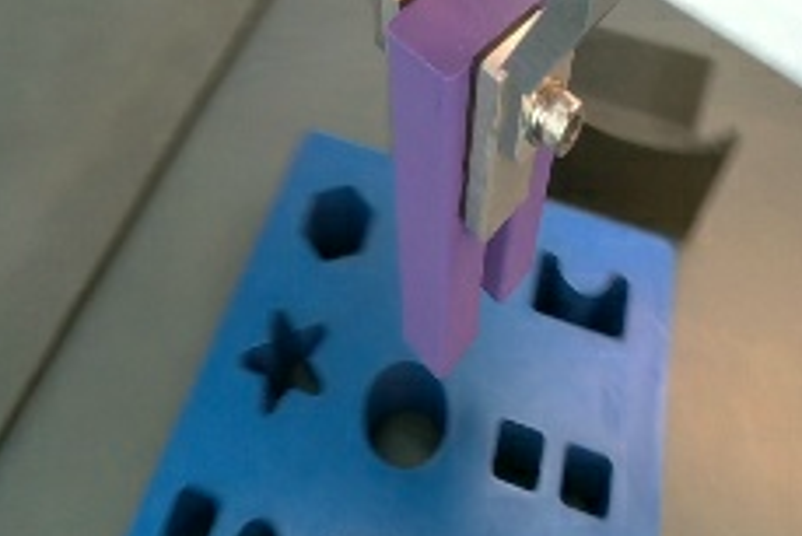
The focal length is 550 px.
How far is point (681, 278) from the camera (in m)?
0.361
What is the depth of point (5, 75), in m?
0.324
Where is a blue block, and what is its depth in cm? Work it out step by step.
Location: (534, 513)
Endpoints: (189, 397), (656, 535)
Size in pixels = sqrt((656 - 189)**2 + (535 - 397)**2) = 487 px
True size ~ 22.8 cm
Depth = focal length * true size / size in pixels = 550 * 22.8 / 487 = 25.7 cm
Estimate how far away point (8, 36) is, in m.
0.325
